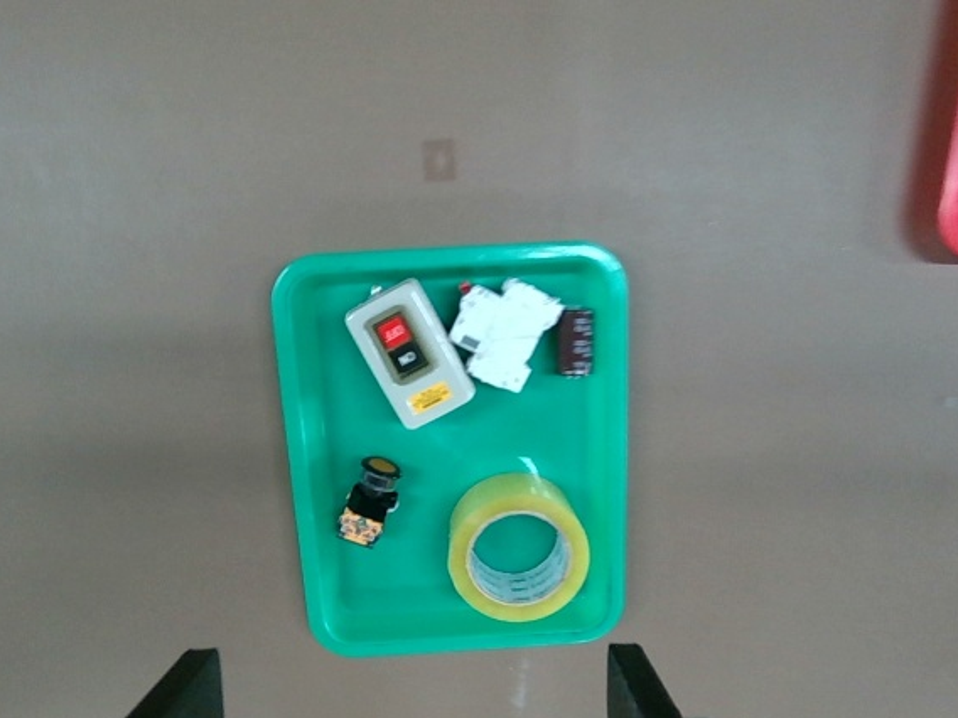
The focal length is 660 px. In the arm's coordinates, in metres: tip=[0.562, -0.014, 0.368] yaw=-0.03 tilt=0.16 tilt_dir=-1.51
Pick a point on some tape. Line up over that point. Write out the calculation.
Tape: pixel (533, 594)
Spot straight below the gripper: (437, 389)
Gap right in the image: about 0.073 m
Gap up in the image: about -0.175 m
Image right, in the arm's axes = (cos(yaw), sin(yaw)) = (cos(-0.03), sin(-0.03)) = (1.000, -0.030)
Image up, in the arm's axes = (-sin(yaw), cos(yaw)) = (0.030, 1.000)
Move = gap right * image right + gap up * image up = 0.073 * (1.000, -0.030) + (-0.175) * (0.030, 1.000) = (0.068, -0.177) m
New position = tip + move = (0.562, -0.014) + (0.068, -0.177) = (0.630, -0.191) m
Length of the move = sqrt(0.068^2 + (-0.177)^2) = 0.190 m
Lined up before the move (within 0.02 m)? 0.190 >= 0.02, so no
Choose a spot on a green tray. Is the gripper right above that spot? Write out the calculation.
Green tray: pixel (383, 599)
Spot straight below the gripper: (437, 389)
Gap right in the image: about -0.053 m
Gap up in the image: about -0.197 m
Image right, in the arm's axes = (cos(yaw), sin(yaw)) = (cos(-0.03), sin(-0.03)) = (1.000, -0.030)
Image up, in the arm's axes = (-sin(yaw), cos(yaw)) = (0.030, 1.000)
Move = gap right * image right + gap up * image up = -0.053 * (1.000, -0.030) + (-0.197) * (0.030, 1.000) = (-0.059, -0.195) m
New position = tip + move = (0.562, -0.014) + (-0.059, -0.195) = (0.503, -0.209) m
Length of the move = sqrt((-0.059)^2 + (-0.195)^2) = 0.204 m
Lined up (within 0.02 m)? 0.204 >= 0.02, so no
